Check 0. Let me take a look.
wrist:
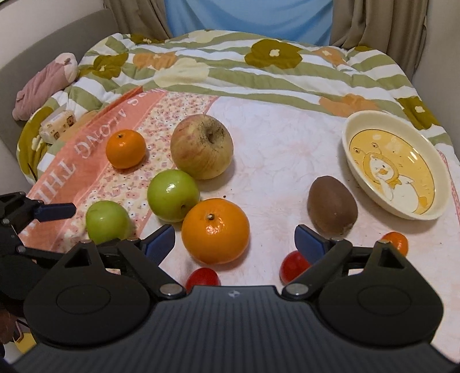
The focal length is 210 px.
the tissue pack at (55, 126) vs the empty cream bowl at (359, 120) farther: the tissue pack
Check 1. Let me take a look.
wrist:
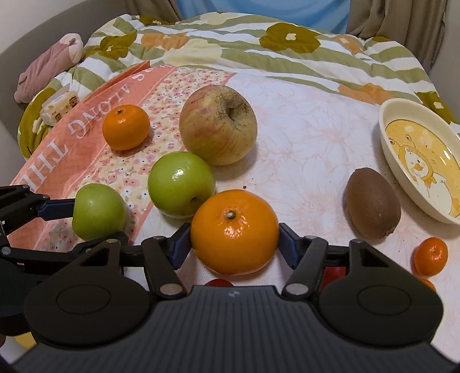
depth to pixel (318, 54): 25.7 in
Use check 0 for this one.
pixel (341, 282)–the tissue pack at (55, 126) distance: 34.7 in
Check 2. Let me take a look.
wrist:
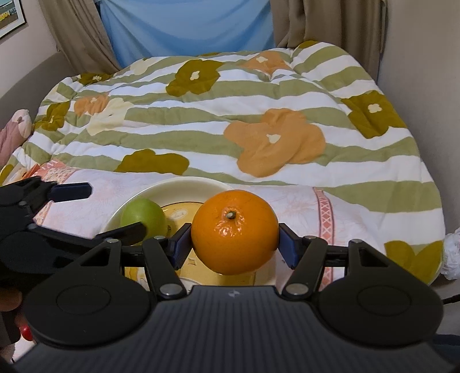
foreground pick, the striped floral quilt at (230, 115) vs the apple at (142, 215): the apple
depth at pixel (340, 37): 32.6 in
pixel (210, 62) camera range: 31.9 in
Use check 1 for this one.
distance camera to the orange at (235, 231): 4.5 in
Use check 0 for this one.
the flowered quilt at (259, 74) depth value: 29.5 in
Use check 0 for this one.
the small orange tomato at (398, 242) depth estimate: 6.3 in
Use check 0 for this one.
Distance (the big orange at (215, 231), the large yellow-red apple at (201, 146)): 3.4 in
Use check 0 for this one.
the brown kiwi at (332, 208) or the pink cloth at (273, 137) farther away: the pink cloth
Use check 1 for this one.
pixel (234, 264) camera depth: 4.5 in
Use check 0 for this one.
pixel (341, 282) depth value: 2.2 in
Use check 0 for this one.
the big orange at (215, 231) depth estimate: 6.7 in
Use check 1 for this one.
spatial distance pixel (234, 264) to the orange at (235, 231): 0.8 in
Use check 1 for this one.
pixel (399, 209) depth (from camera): 5.5 in
